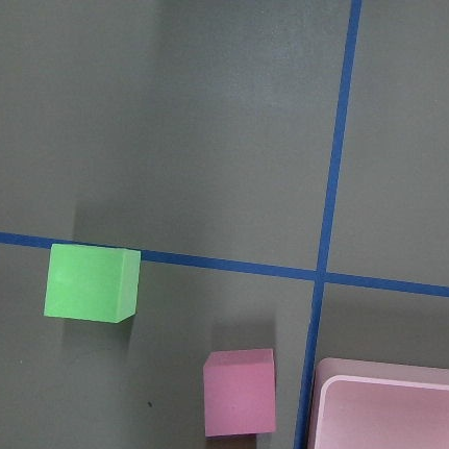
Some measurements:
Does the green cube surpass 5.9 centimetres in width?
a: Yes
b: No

a

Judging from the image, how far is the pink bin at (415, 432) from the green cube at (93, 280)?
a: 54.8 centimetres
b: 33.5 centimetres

b

